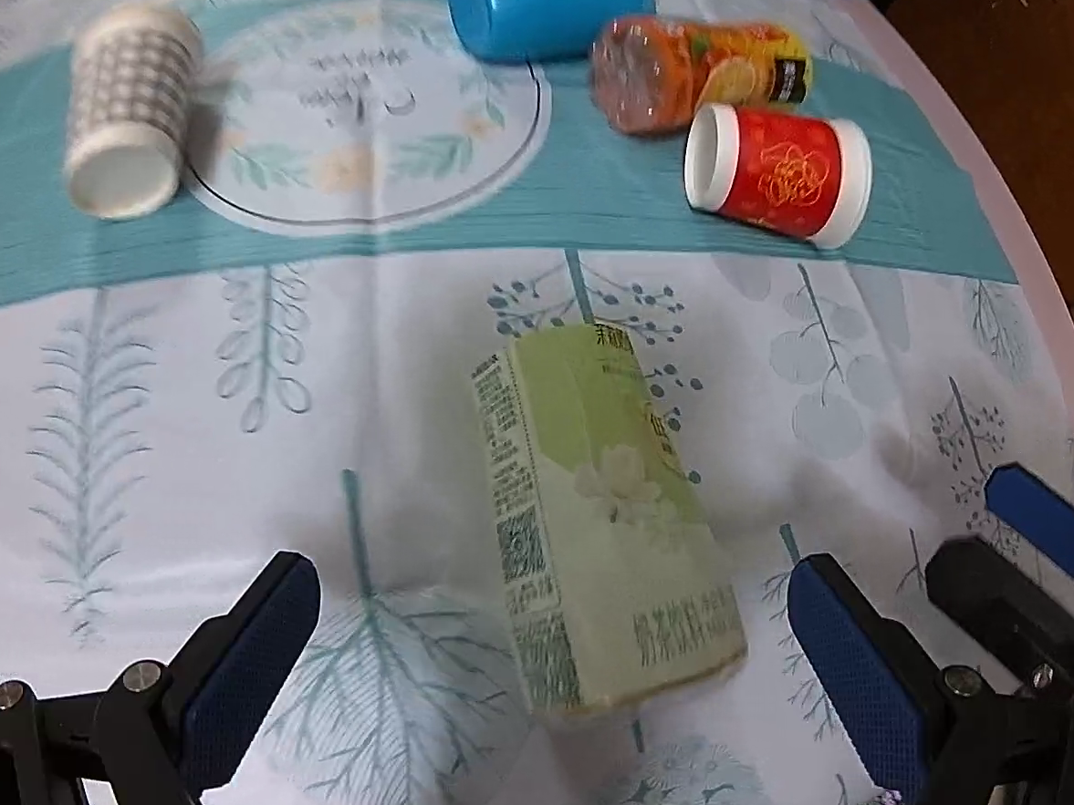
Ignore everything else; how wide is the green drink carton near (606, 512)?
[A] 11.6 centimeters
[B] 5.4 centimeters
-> B
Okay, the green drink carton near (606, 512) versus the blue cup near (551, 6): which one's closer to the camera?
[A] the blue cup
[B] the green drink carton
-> B
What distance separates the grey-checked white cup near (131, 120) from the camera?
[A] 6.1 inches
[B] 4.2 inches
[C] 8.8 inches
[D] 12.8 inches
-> A
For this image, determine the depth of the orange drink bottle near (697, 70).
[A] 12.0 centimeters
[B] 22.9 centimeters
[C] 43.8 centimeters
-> B
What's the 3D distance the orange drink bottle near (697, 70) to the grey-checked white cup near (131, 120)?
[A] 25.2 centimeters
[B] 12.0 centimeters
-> A
